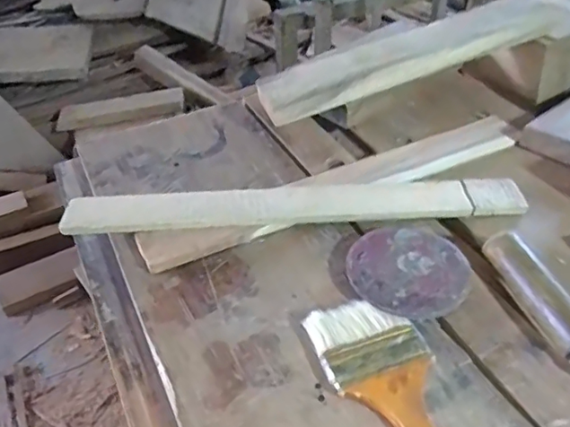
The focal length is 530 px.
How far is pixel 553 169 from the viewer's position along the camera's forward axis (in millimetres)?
534

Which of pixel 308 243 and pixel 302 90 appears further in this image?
pixel 302 90

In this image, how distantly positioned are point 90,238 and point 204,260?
120mm

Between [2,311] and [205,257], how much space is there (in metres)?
1.347

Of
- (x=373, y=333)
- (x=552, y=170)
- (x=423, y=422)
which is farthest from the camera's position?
(x=552, y=170)

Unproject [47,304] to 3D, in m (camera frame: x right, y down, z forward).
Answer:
(-0.713, 0.273, 1.567)

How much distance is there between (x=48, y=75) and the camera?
6.425 feet

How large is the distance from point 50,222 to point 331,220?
1.476m

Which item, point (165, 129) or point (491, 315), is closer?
point (491, 315)

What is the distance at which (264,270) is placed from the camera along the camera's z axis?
45.1 centimetres

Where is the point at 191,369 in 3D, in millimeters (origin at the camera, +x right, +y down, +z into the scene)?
(-67, 112, 380)

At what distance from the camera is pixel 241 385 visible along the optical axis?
1.215 feet

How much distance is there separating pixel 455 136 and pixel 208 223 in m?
0.289

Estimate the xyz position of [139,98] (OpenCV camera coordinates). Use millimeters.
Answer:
(-520, -412, 1883)

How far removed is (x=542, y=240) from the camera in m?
0.472

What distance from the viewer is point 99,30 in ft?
6.853

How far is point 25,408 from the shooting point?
1292mm

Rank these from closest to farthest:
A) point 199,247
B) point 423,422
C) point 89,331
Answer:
1. point 423,422
2. point 199,247
3. point 89,331

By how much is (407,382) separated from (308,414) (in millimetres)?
69

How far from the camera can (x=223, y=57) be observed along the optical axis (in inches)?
87.56

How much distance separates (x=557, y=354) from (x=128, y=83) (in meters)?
2.103

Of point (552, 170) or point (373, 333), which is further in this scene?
point (552, 170)

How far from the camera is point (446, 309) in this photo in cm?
40.7
